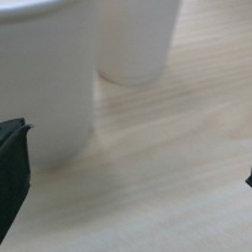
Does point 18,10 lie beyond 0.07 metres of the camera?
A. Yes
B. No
A.
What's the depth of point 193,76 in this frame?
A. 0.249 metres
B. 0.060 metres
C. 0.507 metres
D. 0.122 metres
A.
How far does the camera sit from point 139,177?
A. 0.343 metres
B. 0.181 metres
B.
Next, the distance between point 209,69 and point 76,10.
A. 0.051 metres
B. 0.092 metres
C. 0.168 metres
C.
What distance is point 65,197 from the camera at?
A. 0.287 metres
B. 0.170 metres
B.
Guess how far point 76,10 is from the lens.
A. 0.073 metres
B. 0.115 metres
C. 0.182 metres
B.
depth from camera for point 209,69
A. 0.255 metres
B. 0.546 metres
A.
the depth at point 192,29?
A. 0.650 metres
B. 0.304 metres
B.
